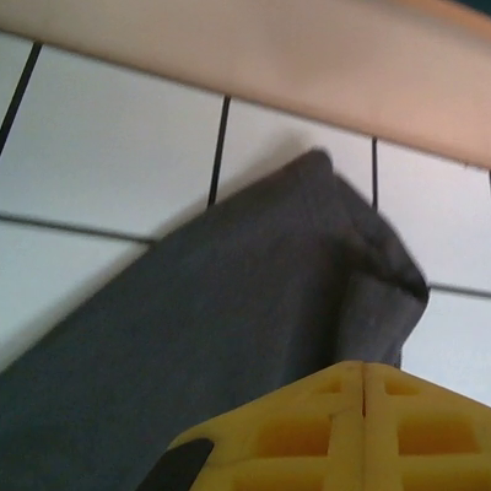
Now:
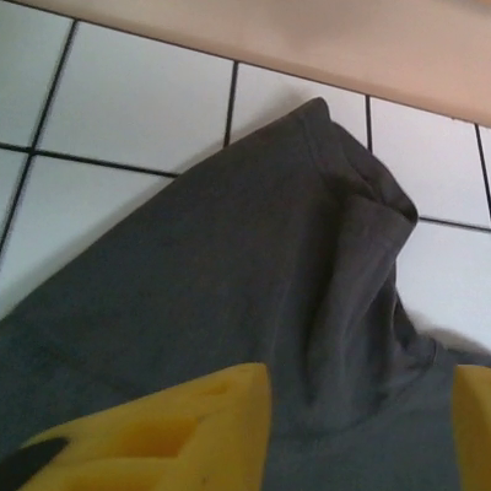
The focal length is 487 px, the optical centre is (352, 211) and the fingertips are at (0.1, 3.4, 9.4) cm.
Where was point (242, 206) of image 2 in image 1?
[228, 280]
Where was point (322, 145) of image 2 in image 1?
[322, 205]
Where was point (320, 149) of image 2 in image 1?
[321, 209]
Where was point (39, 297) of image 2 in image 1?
out of view
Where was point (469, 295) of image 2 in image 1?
[479, 378]
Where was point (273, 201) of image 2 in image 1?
[264, 273]
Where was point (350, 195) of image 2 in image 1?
[353, 263]
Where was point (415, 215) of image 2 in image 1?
[424, 289]
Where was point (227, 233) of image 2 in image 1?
[209, 315]
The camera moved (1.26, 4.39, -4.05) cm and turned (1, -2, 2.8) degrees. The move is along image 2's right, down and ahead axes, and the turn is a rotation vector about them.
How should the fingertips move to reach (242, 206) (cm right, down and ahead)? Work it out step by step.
In image 1: (228, 280)
Lens distortion: small
Without the rotation = (228, 280) rotated by (-1, 2, -2.8) degrees = (249, 294)
Disparity in y = 294 - 206 = 88 px
Pixels from centre = 294 - 211 = 83 px
Depth = (focal length * move down - pixels from centre * move ahead) / disparity = (487 * 4.39 - 83 * (-4.05)) / 88 = (2137.93 - (-336.15)) / 88 = 2474.08 / 88 = 28.1 cm
Right of the camera = (x - centre x) * depth / focal length = (242 - 352) * 28.1 / 487 = -6.3 cm
Down from the camera = (y - centre y) * depth / focal length = (206 - 211) * 28.1 / 487 = -0.3 cm
Offset = (right, down, depth) - fingertips = (-6.3, -0.3, 28.1) - (0.1, 3.4, 9.4) = (-6.4, -3.7, 18.7) cm
Is that point where the fingertips would close? no
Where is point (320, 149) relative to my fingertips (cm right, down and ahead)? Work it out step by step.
In image 1: (321, 209)
Lens distortion: small
Without the rotation = (321, 209) rotated by (-1, 2, -2.8) degrees = (338, 219)
Disparity in y = 219 - 149 = 70 px
Pixels from centre = 219 - 211 = 8 px
Depth = (focal length * move down - pixels from centre * move ahead) / disparity = (487 * 4.39 - 8 * (-4.05)) / 70 = (2137.93 - (-32.4)) / 70 = 2170.33 / 70 = 31.0 cm
Right of the camera = (x - centre x) * depth / focal length = (320 - 352) * 31.0 / 487 = -2.0 cm
Down from the camera = (y - centre y) * depth / focal length = (149 - 211) * 31.0 / 487 = -3.9 cm
Offset = (right, down, depth) - fingertips = (-2.0, -3.9, 31.0) - (0.1, 3.4, 9.4) = (-2.1, -7.3, 21.6) cm
Is that point where the fingertips would close? no
